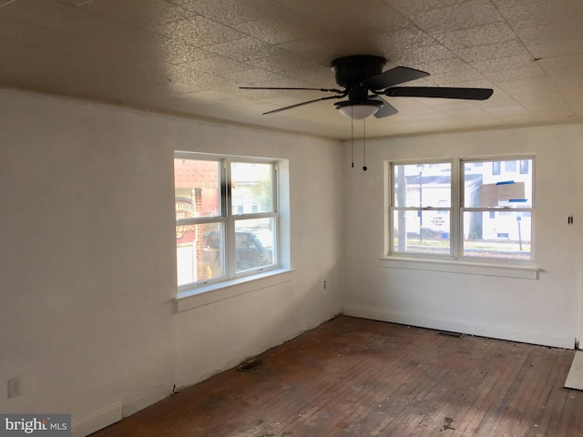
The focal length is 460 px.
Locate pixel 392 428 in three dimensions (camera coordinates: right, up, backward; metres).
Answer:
(0.70, -1.47, -3.24)

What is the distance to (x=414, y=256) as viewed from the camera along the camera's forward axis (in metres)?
5.76

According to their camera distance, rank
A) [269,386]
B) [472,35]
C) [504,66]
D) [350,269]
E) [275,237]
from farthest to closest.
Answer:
[350,269], [275,237], [269,386], [504,66], [472,35]

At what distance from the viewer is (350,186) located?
607 cm

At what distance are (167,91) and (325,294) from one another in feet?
11.7

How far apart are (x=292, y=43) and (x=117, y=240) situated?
6.79ft

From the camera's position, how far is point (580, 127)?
15.1 ft

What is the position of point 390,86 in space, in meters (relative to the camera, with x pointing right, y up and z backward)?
(0.49, 0.65, -2.29)

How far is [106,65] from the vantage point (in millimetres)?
2387

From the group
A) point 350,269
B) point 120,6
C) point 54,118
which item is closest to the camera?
point 120,6

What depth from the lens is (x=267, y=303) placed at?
484cm

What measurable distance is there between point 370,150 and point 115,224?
3.47m

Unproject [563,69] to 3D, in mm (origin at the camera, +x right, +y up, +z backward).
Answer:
(1510, 827, -2578)

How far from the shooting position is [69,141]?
10.1ft

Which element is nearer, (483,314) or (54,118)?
(54,118)

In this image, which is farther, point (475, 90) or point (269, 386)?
point (269, 386)

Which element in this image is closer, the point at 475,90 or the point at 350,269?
the point at 475,90

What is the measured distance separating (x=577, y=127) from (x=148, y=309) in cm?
439

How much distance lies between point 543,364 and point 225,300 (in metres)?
3.05

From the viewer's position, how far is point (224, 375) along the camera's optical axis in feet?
13.8

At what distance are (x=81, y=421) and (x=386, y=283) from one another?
12.5ft

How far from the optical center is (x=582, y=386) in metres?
3.84

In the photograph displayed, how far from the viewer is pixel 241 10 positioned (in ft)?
5.59
